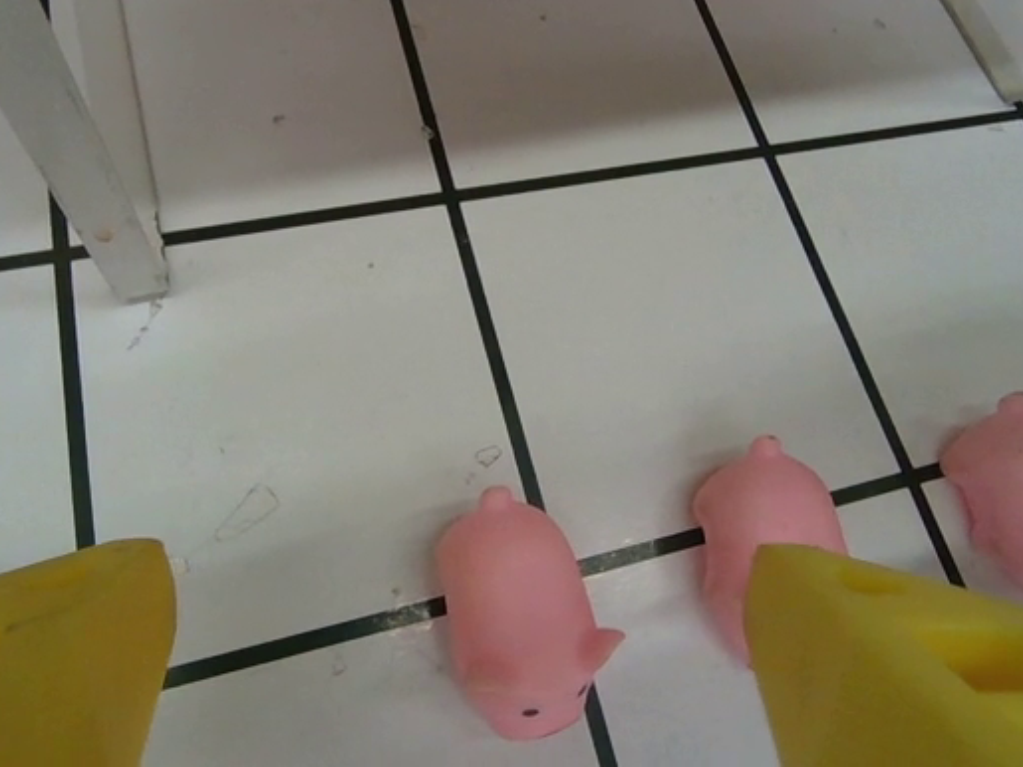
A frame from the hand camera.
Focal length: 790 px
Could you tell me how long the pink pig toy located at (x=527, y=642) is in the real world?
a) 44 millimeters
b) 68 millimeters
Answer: a)
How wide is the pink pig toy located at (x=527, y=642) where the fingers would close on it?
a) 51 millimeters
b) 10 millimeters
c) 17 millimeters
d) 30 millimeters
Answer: d)
